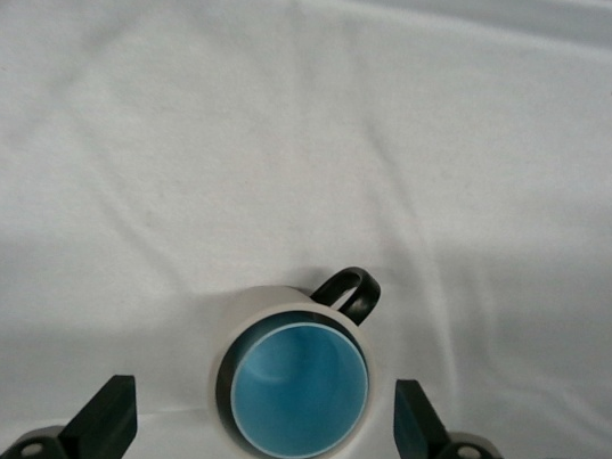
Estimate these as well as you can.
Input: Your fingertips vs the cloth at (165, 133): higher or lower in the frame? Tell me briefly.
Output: The fingertips are lower in the frame.
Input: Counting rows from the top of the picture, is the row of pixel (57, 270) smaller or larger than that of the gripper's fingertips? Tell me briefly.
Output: The row number is smaller for pixel (57, 270).
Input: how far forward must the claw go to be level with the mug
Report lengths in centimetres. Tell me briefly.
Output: About 12cm, forward only.
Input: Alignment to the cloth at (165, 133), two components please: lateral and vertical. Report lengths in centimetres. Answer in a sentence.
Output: The offset is 7cm to the left and 12cm up.
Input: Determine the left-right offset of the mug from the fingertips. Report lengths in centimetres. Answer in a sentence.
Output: It comes to 1cm to the right.
